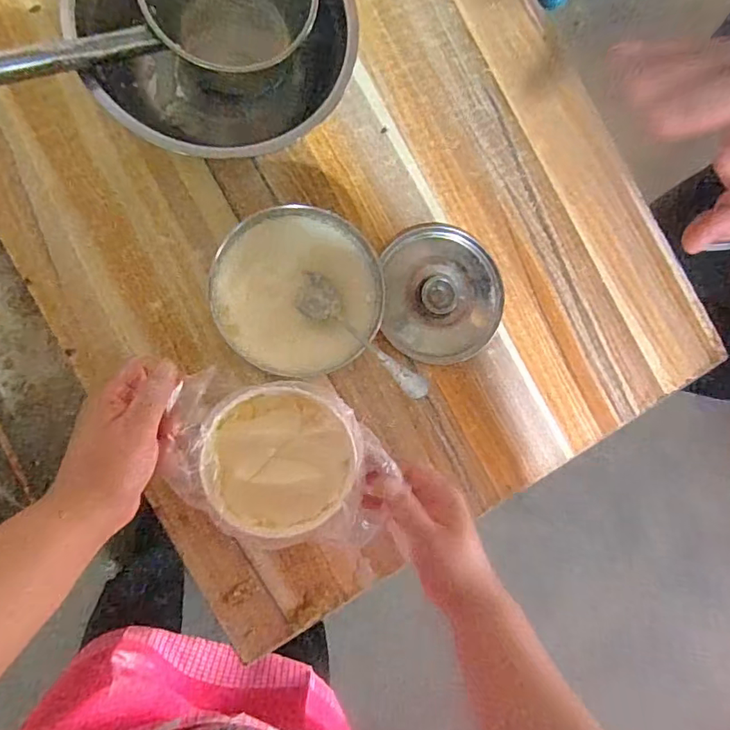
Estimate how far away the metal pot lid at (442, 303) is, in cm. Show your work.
Endpoints: (442, 223), (442, 365)
Actual size ≈ 14.1 cm
Apparent size = 365 − 223 = 142 px
Focal length ≈ 500 px
Depth = focal length × actual size ÷ apparent size = 500 × 14.1 ÷ 142 = 49.6 cm
